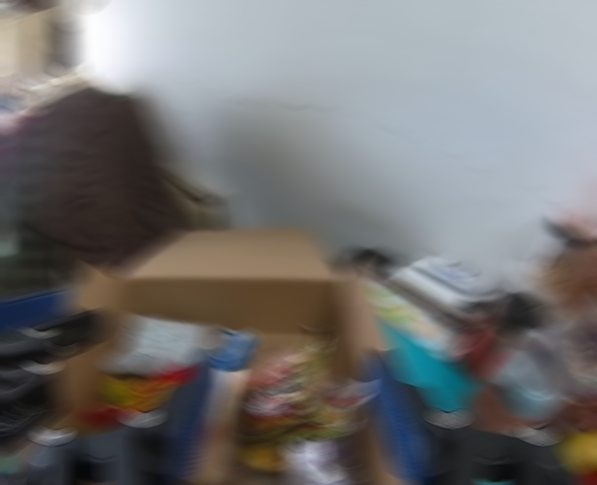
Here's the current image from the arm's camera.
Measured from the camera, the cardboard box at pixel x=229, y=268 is 327 mm away.
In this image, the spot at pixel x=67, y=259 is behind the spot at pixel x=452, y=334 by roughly 203 mm.
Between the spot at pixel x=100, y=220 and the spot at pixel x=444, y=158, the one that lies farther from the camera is the spot at pixel x=100, y=220.
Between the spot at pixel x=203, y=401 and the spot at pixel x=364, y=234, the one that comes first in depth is the spot at pixel x=203, y=401.
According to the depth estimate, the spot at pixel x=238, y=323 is 340 mm from the camera.
